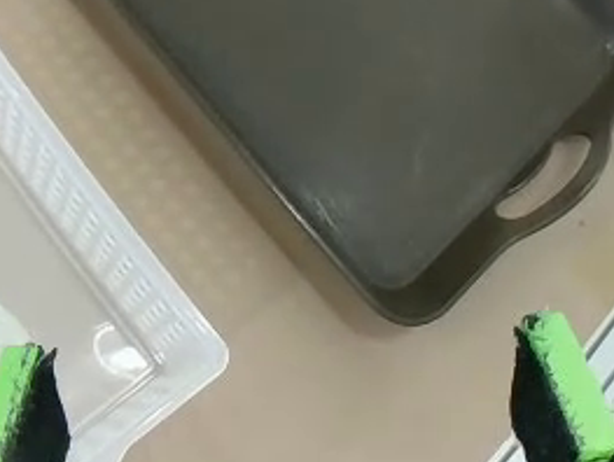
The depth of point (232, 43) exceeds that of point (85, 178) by 11.5 cm.
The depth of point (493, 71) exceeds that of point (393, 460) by 7.0 cm.
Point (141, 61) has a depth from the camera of 43.9 cm.
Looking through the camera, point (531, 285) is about 48.5 cm away.
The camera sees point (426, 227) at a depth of 46.7 cm.
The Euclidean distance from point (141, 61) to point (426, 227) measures 18.0 cm.
